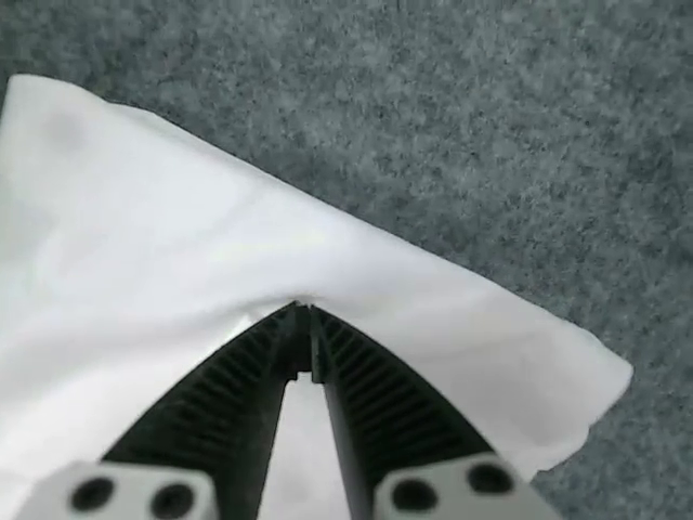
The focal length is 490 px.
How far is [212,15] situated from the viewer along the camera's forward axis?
13.1cm

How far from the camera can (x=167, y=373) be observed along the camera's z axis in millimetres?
144

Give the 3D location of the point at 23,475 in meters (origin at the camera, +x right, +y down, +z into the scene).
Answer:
(-0.093, 0.065, 0.143)

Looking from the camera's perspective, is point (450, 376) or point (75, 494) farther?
point (450, 376)

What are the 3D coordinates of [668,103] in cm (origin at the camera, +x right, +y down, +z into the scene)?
(9.7, -4.5, 14.6)

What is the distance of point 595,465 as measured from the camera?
17.4cm

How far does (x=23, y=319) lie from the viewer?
0.136m

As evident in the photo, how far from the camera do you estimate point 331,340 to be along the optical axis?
11.7 cm

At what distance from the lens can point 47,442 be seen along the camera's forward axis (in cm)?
14.2

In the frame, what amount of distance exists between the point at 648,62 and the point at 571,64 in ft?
0.077

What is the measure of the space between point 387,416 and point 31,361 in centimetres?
10.6

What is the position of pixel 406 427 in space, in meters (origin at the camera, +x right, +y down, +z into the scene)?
(0.012, 0.031, 0.089)

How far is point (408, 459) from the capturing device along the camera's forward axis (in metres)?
0.082

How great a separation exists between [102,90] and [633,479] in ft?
0.708

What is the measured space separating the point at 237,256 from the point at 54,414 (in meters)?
0.070

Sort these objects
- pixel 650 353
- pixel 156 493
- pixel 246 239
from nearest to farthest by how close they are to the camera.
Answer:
pixel 156 493 < pixel 246 239 < pixel 650 353

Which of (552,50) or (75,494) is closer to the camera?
(75,494)

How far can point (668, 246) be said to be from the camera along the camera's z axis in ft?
0.515

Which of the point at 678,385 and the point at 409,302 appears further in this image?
the point at 678,385

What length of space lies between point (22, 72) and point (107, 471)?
0.109m

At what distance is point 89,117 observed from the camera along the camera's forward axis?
12.8 cm

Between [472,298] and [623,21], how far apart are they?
90 millimetres

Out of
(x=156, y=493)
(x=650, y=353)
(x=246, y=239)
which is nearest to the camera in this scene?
(x=156, y=493)
